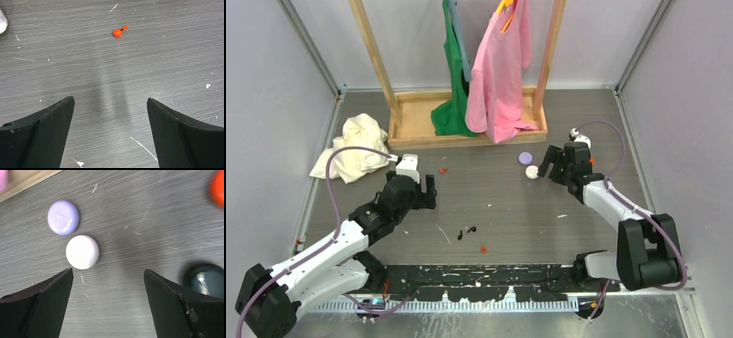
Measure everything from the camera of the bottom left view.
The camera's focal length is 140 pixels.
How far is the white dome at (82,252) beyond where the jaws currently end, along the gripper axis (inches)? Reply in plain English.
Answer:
The along-axis distance from the fingertips to the white dome at (82,252) works out to 1.8 inches.
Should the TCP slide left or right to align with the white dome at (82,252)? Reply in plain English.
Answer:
To reach the white dome at (82,252), the hand has to go left.
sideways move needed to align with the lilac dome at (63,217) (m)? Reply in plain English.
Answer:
The side offset from the fingertips to the lilac dome at (63,217) works out to 0.064 meters left.
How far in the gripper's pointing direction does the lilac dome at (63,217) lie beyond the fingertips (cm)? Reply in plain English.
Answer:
Depth-wise, along the approach, the lilac dome at (63,217) lies in front of the fingers by 8.2 centimeters.
